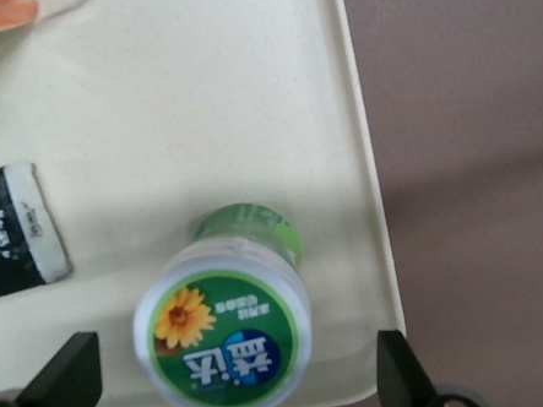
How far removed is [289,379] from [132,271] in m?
0.112

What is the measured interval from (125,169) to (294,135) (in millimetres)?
80

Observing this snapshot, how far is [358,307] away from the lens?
22.7cm

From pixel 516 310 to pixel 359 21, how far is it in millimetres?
155

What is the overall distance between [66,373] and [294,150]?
13.1cm

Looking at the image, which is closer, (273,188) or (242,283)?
(242,283)

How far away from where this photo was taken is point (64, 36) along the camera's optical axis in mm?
207

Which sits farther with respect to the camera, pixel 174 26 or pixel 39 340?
pixel 39 340

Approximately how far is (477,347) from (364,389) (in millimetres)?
58

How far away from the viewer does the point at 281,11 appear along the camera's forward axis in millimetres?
202

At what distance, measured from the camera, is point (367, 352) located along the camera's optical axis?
0.231 metres

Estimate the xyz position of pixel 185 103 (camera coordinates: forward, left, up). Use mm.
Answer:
(212, 39, 45)

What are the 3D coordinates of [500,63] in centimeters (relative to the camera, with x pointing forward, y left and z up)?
(20.4, -10.2, 6.2)

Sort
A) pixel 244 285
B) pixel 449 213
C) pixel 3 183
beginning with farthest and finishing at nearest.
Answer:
1. pixel 449 213
2. pixel 3 183
3. pixel 244 285

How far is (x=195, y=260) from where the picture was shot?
141 millimetres

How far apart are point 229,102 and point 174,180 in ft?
0.146

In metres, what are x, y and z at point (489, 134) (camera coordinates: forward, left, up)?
(0.211, -0.099, 0.031)

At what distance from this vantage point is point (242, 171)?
0.217 metres

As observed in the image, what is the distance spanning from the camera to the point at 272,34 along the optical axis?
0.204 m

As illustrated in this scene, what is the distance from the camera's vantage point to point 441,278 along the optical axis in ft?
0.740

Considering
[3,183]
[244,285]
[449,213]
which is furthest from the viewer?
[449,213]

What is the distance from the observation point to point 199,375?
0.481 feet

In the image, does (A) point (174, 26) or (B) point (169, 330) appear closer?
(B) point (169, 330)
